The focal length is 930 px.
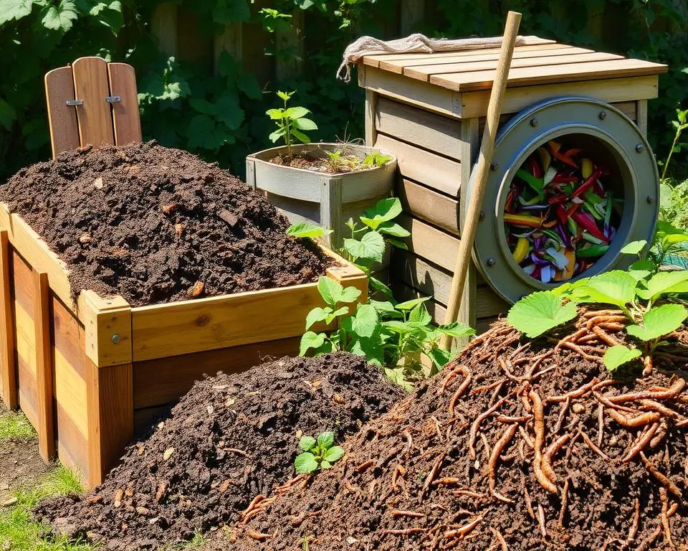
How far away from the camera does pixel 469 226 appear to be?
3613 mm

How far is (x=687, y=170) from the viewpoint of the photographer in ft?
22.4

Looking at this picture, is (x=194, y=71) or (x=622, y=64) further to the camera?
(x=194, y=71)

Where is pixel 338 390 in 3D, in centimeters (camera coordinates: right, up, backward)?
(-2, -37, -302)

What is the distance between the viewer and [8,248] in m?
3.90

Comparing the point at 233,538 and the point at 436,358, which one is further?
the point at 436,358

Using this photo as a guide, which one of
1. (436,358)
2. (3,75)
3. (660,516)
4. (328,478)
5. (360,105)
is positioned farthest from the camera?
(360,105)

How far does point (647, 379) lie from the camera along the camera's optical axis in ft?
7.25

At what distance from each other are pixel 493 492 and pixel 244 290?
130 centimetres

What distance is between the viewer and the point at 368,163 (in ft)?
13.4

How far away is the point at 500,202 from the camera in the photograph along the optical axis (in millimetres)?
3684

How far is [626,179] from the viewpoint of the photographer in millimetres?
3963

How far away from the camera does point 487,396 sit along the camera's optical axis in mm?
2381

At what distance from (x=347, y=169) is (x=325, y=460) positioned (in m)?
1.68

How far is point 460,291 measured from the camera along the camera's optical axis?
3736 millimetres

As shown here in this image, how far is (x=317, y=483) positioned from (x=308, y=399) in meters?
0.37

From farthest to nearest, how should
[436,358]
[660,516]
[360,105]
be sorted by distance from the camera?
[360,105], [436,358], [660,516]

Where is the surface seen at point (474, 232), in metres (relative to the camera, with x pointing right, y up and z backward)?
(0.51, 0.17, -3.65)

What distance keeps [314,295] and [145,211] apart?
0.70m

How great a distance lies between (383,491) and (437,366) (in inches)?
48.7

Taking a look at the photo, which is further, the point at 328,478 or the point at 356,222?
the point at 356,222

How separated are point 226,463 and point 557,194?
1914 mm

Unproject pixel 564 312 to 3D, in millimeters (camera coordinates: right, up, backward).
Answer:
(561, -94, -2363)
